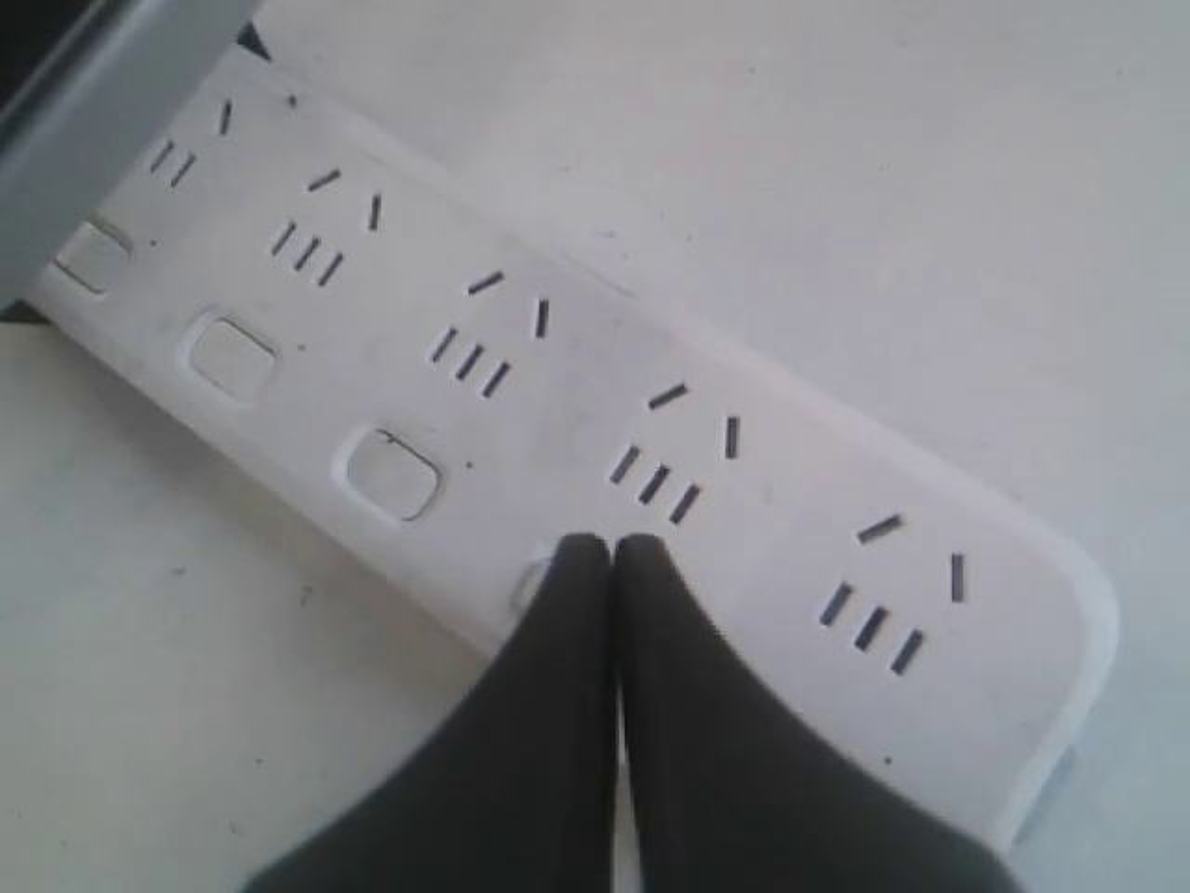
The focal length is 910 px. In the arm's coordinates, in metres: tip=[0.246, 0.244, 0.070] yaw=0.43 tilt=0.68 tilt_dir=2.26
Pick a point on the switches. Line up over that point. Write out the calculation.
Switches: pixel (393, 475)
Where the gripper would land: (644, 661)
Offset right in the picture ≈ -0.042 m
Offset up in the picture ≈ 0.031 m
Picture right, in the arm's axes = (cos(yaw), sin(yaw)) = (cos(0.43), sin(0.43)) = (0.909, 0.417)
Picture up, in the arm's axes = (-sin(yaw), cos(yaw)) = (-0.417, 0.909)
Move = offset right × picture right + offset up × picture up = -0.042 × (0.909, 0.417) + 0.031 × (-0.417, 0.909) = (-0.051, 0.011) m
New position = tip + move = (0.246, 0.244) + (-0.051, 0.011) = (0.195, 0.255) m
Distance to move = √((-0.051)² + 0.011²) = 0.052 m
Lined up to begin with (within 0.02 m)? 0.052 ≥ 0.02, so no
